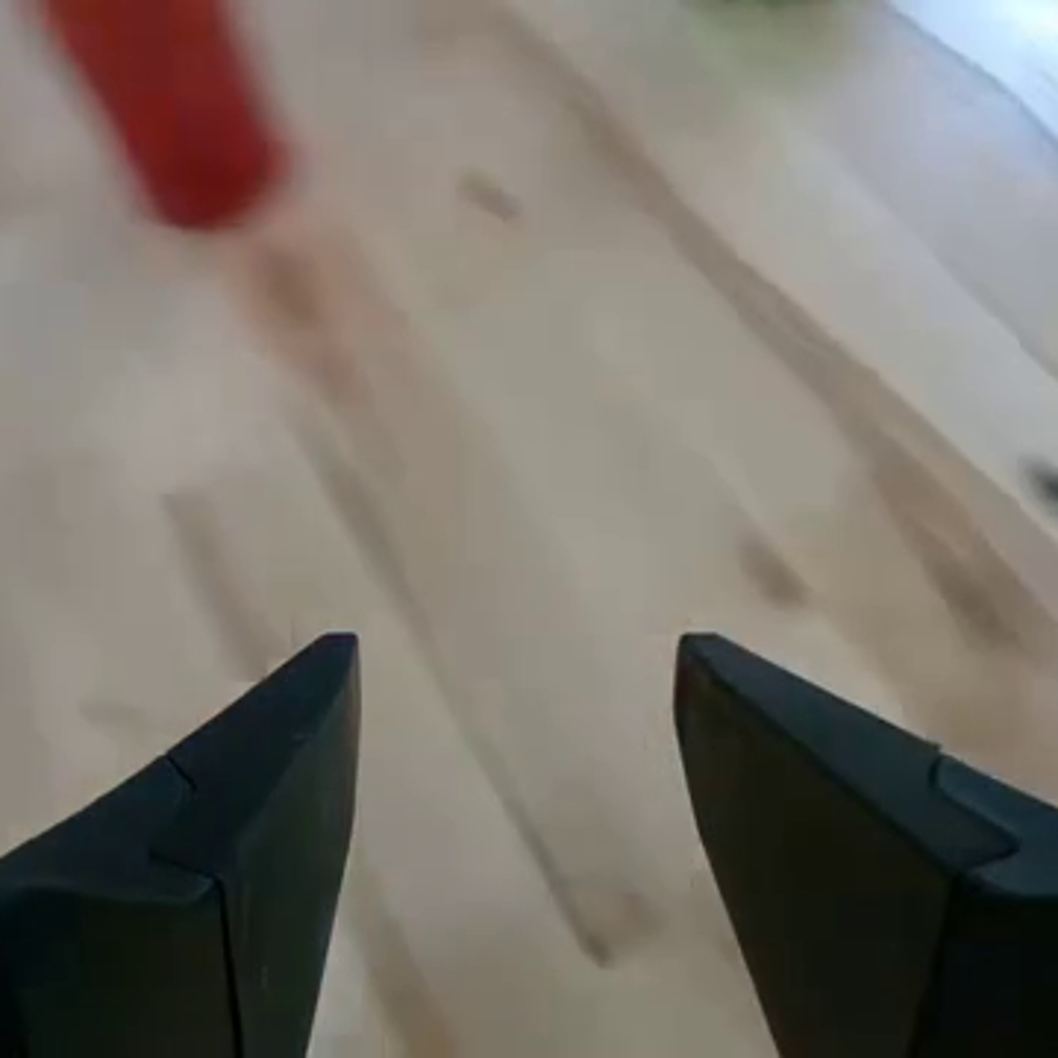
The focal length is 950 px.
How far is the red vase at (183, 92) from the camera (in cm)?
26.6
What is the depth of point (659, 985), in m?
0.198
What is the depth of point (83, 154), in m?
0.320
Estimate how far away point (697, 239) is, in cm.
27.3
